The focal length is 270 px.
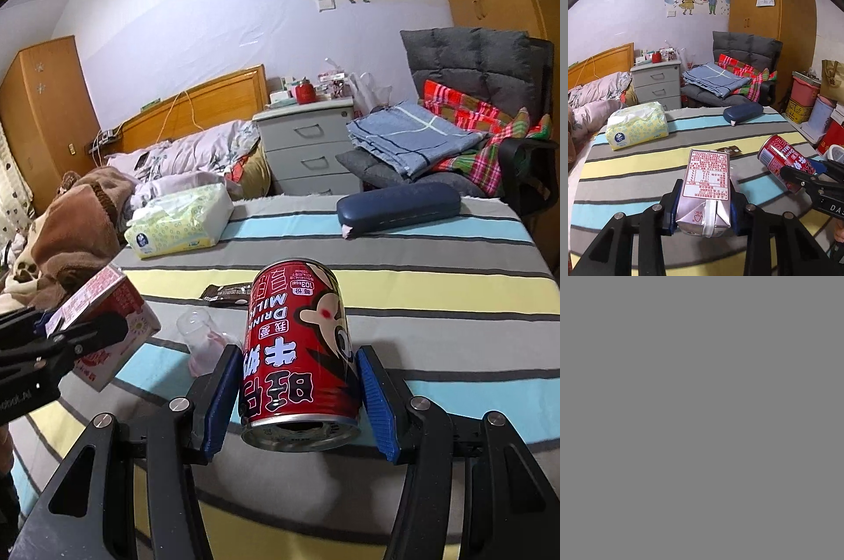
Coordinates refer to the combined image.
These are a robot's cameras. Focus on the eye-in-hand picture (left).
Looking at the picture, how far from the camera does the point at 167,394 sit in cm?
17.8

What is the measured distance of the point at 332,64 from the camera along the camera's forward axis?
100.0 cm

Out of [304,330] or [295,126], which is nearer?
[304,330]

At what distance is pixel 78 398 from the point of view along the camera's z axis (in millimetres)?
188

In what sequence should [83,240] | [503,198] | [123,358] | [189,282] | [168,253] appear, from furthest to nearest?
[83,240], [503,198], [168,253], [189,282], [123,358]

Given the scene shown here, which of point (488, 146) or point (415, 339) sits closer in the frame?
point (415, 339)

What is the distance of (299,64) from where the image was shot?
1.055 m

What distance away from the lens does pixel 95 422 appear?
0.060m

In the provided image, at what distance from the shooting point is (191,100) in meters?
1.242

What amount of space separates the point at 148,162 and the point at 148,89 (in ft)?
2.022

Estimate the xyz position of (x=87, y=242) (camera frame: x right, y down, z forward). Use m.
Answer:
(-0.488, -0.095, 0.548)

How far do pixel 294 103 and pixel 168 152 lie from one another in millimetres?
673

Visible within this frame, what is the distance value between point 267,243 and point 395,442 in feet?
0.840

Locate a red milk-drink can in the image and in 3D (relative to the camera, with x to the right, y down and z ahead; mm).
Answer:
(298, 346), at (7, 24, 96)

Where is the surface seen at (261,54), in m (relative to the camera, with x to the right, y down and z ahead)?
(-0.117, -1.201, 1.059)

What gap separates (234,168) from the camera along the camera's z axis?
964 millimetres

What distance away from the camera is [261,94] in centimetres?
114.2

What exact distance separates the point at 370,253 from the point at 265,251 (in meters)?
0.108
